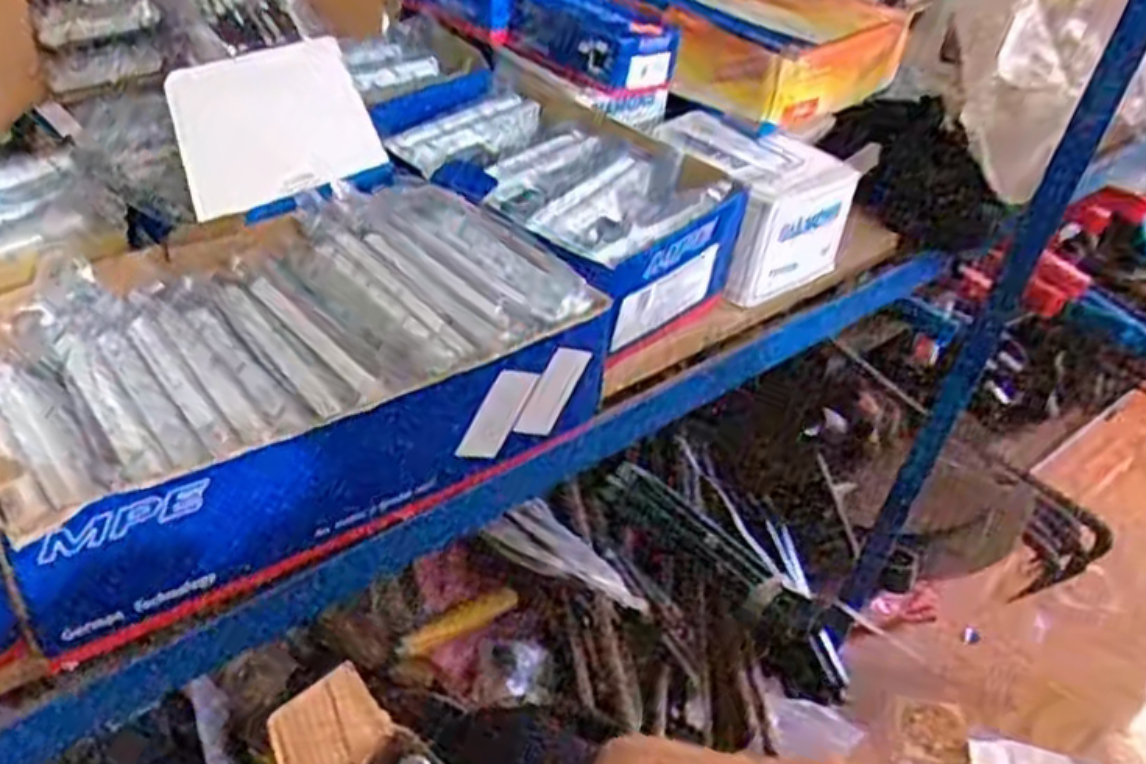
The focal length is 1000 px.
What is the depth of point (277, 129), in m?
0.549
